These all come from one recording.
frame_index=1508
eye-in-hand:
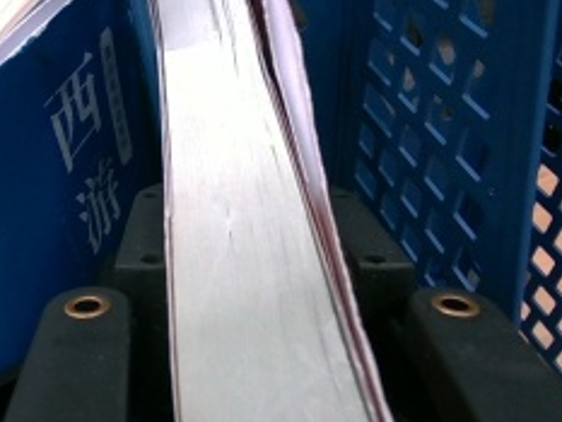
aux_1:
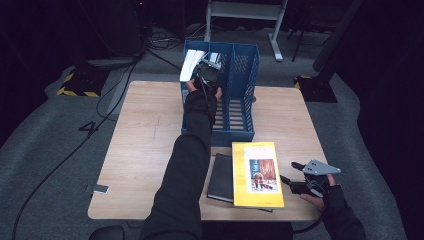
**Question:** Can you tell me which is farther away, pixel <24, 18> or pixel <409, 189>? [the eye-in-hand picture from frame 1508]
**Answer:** pixel <409, 189>

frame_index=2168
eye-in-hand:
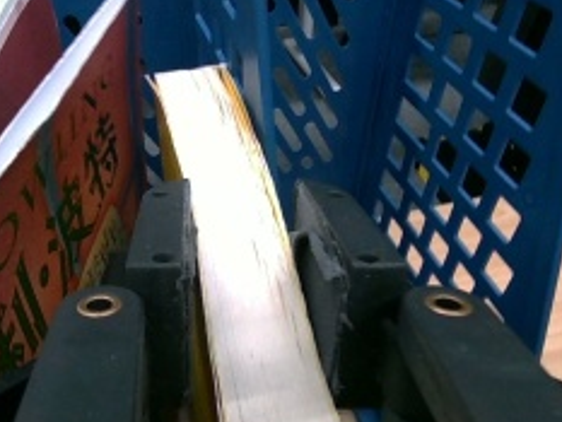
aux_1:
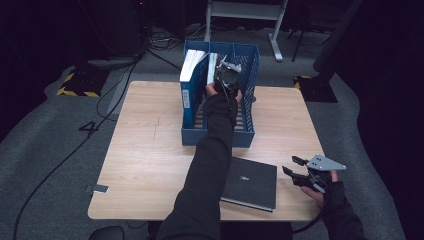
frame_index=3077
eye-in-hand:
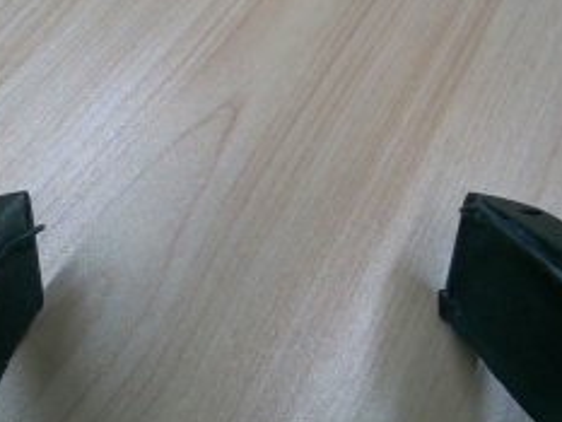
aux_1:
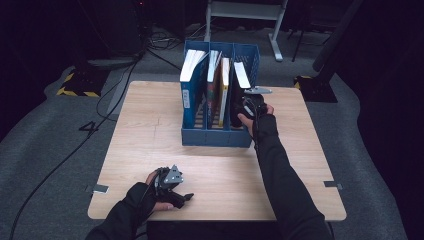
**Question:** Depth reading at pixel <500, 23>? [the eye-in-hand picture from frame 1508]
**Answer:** 13.2 cm

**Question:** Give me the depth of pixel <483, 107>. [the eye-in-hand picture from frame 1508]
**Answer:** 14.5 cm

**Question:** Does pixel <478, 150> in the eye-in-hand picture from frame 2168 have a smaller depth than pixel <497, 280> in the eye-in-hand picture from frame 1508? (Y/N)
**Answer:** N

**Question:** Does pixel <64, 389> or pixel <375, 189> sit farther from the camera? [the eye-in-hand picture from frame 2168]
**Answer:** pixel <375, 189>

